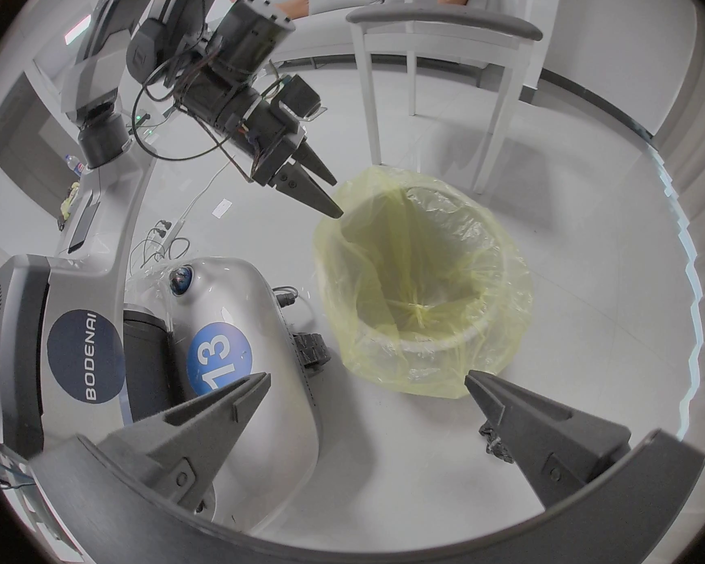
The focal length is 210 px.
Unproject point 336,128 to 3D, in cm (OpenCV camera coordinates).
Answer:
(-7.6, -64.2, 75.5)

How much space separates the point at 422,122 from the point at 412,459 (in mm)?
1064

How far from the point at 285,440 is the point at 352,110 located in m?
1.14

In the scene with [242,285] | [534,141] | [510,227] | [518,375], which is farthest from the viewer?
[534,141]

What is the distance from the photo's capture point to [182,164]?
992mm

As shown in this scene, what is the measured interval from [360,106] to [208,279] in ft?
3.32

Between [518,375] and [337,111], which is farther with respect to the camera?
[337,111]

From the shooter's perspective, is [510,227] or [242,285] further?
[510,227]

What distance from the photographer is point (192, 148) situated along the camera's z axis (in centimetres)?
106.2

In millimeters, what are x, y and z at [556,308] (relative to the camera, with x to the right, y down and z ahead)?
(480, 70, 365)

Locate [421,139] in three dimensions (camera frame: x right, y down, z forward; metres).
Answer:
(0.243, -0.513, 0.638)

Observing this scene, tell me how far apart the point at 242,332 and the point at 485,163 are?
2.034 ft

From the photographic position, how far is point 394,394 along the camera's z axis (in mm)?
397

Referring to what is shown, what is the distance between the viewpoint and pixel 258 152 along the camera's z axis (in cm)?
18.5

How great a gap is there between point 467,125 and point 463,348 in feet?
2.88

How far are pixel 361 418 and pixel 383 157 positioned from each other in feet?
2.43

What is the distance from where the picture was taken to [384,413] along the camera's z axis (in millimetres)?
388

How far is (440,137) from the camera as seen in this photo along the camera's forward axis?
62.5cm

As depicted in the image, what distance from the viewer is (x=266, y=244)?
599 mm

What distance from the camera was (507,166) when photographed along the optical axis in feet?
1.73

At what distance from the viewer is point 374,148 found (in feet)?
1.85

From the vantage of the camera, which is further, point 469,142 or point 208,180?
point 208,180

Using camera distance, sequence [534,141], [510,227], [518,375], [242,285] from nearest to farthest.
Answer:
[242,285]
[518,375]
[510,227]
[534,141]
